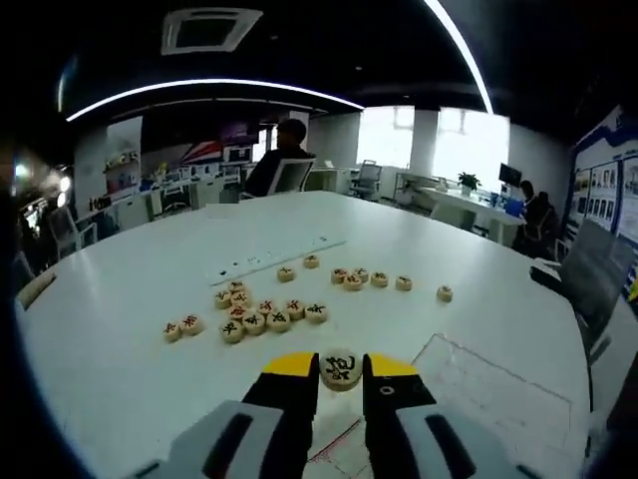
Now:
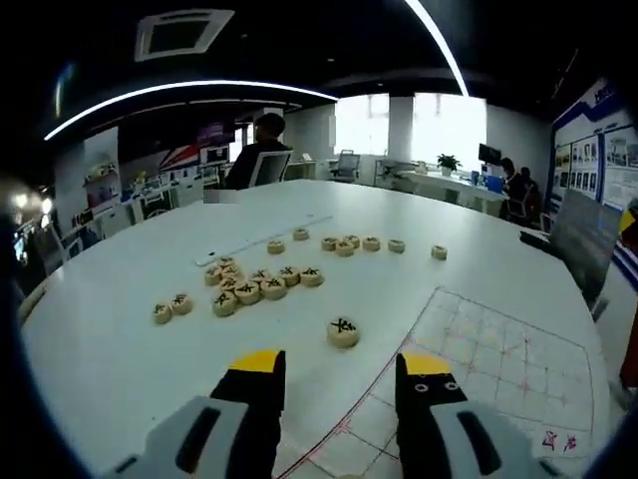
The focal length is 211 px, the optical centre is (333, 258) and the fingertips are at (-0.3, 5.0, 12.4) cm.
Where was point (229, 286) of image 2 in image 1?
[237, 315]
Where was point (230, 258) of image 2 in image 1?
[241, 283]
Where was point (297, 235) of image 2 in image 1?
[307, 262]
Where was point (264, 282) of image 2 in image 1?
[270, 316]
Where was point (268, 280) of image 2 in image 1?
[274, 314]
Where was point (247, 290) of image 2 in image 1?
[254, 322]
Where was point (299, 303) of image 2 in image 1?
[302, 340]
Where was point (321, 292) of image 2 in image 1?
[324, 330]
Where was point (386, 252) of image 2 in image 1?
[393, 290]
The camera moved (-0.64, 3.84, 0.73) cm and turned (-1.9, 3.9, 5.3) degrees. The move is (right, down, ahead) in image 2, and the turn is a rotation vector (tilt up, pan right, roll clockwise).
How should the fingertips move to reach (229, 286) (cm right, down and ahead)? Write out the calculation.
Same point in image 1: (237, 315)
Lens distortion: too large to triangulate
Depth by eye ≈ 20.7 cm
Right of the camera ≈ -11.2 cm
Down from the camera ≈ 3.1 cm
From the fingertips = (right, down, depth) − fingertips = (-11.2, 3.1, 20.7) − (-0.3, 5.0, 12.4) = (-10.9, -1.9, 8.3) cm
Between the fingers? no
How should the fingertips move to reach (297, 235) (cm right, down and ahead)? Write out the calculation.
Same point in image 1: (307, 262)
Lens distortion: small
Without the rotation = (307, 262) rotated by (1.9, -3.9, -5.3) degrees = (292, 258)
Disparity in y = 258 − 235 = 23 px
Pixels from centre = 258 − 258 = 0 px
Depth = (focal length × move down − pixels from centre × move ahead) ÷ disparity = (211 × 3.84 − 0 × 0.73) ÷ 23 = (810.24 − 0) ÷ 23 = 810.24 ÷ 23 = 35.2 cm
Right of the camera = (x − centre x) × depth ÷ focal length = (297 − 333) × 35.2 ÷ 211 = -6.0 cm
Down from the camera = (y − centre y) × depth ÷ focal length = (235 − 258) × 35.2 ÷ 211 = -3.8 cm
From the fingertips = (right, down, depth) − fingertips = (-6.0, -3.8, 35.2) − (-0.3, 5.0, 12.4) = (-5.7, -8.8, 22.8) cm
Between the fingers? no
